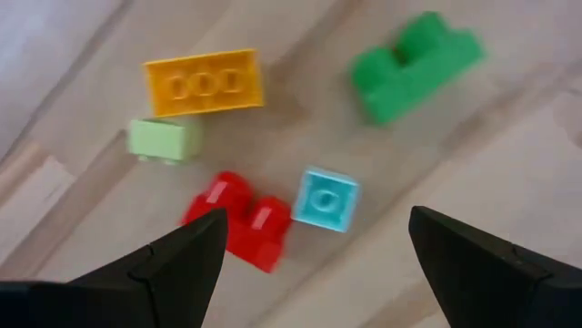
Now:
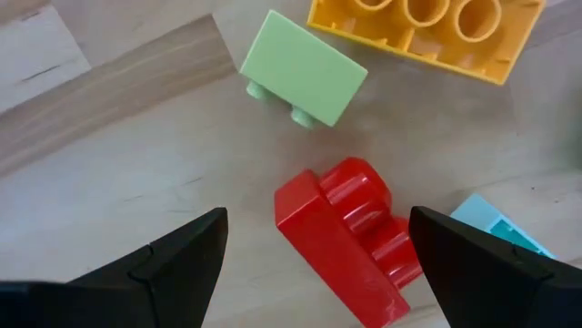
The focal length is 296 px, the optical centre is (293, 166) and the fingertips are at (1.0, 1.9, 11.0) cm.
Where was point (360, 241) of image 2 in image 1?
[240, 221]
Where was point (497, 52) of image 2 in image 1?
[252, 90]
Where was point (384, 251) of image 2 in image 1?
[258, 222]
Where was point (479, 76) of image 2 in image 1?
[247, 106]
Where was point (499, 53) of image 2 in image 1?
[252, 90]
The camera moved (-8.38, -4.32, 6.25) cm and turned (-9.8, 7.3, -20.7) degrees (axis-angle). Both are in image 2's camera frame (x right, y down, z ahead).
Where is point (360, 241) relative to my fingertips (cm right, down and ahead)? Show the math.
In image 1: (240, 221)
Lens distortion: small
Without the rotation = (240, 221) rotated by (9.8, -7.3, 20.7) degrees = (194, 142)
Disparity in x = 194 - 360 = -166 px
Pixels from centre = 194 - 293 = -99 px
Depth = (focal length × move right - pixels from centre × move ahead) / disparity = (296 × (-8.38) - (-99) × 6.25) / (-166) = (-2480.48 - (-618.75)) / (-166) = -1861.73 / (-166) = 11.2 cm
Right of the camera = (x - centre x) × depth / focal length = (360 - 293) × 11.2 / 296 = 2.5 cm
Down from the camera = (y - centre y) × depth / focal length = (241 - 166) × 11.2 / 296 = 2.8 cm
From the fingertips = (right, down, depth) - fingertips = (2.5, 2.8, 11.2) - (1.0, 1.9, 11.0) = (1.5, 0.9, 0.2) cm
Would closing now pinch that exact spot? yes
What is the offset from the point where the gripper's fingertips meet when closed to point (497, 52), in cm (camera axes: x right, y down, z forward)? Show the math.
In image 1: (252, 90)
Lens distortion: small
Without the rotation = (252, 90) rotated by (9.8, -7.3, 20.7) degrees = (251, 14)
Disparity in x = 251 - 497 = -246 px
Pixels from centre = 251 - 293 = -42 px
Depth = (focal length × move right - pixels from centre × move ahead) / disparity = (296 × (-8.38) - (-42) × 6.25) / (-246) = (-2480.48 - (-262.5)) / (-246) = -2217.98 / (-246) = 9.0 cm
Right of the camera = (x - centre x) × depth / focal length = (497 - 293) × 9.0 / 296 = 6.2 cm
Down from the camera = (y - centre y) × depth / focal length = (52 - 166) × 9.0 / 296 = -3.5 cm
From the fingertips = (right, down, depth) - fingertips = (6.2, -3.5, 9.0) - (1.0, 1.9, 11.0) = (5.2, -5.4, -2.0) cm
Would closing now pinch that exact spot? no
